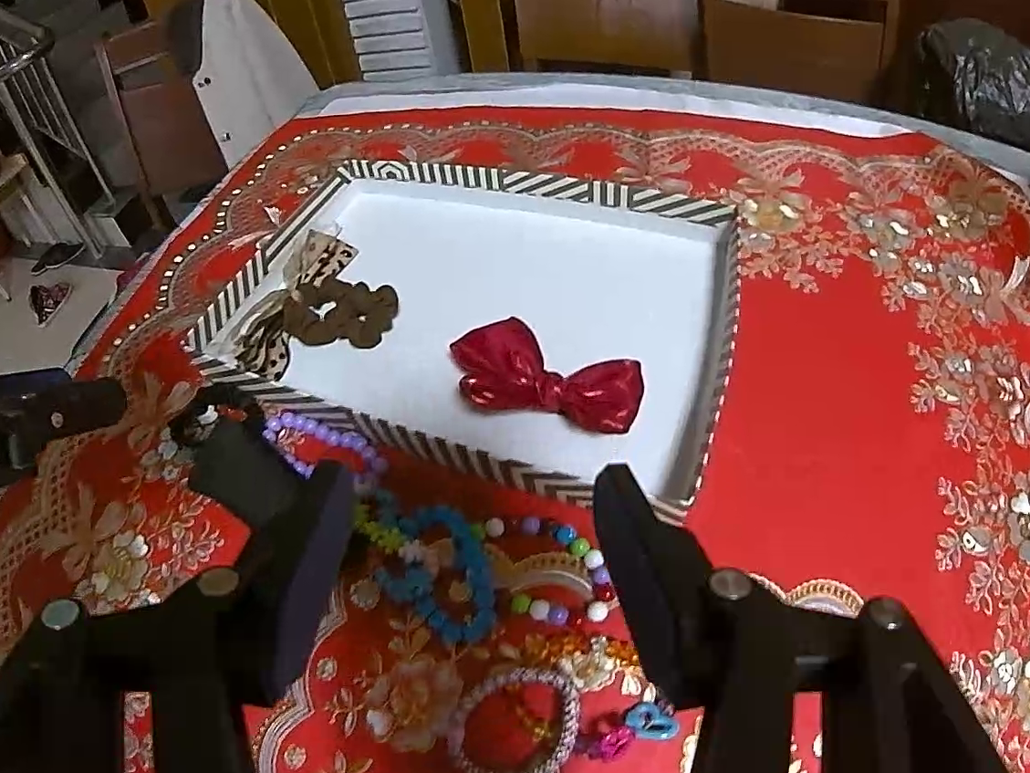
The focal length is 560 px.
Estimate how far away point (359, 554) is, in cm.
26.8
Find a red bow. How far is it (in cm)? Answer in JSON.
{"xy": [500, 359], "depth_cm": 31.4}
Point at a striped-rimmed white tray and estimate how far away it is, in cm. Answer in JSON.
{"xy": [607, 268], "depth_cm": 37.8}
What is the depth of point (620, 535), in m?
0.090
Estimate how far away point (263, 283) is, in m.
0.408
